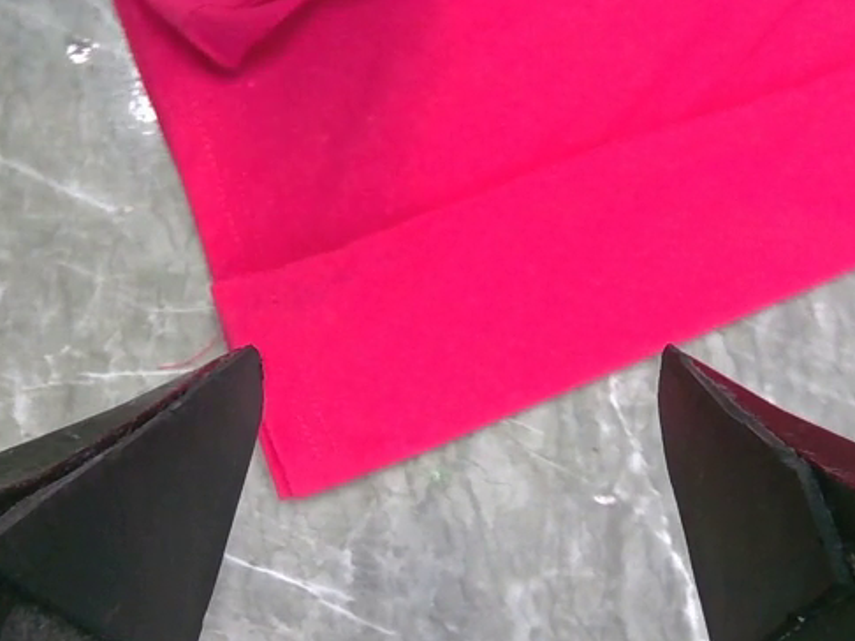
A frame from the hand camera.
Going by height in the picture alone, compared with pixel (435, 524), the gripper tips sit higher.
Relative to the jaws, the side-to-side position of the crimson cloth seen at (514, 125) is 1.8 centimetres right.
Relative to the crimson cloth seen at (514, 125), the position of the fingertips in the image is lower.
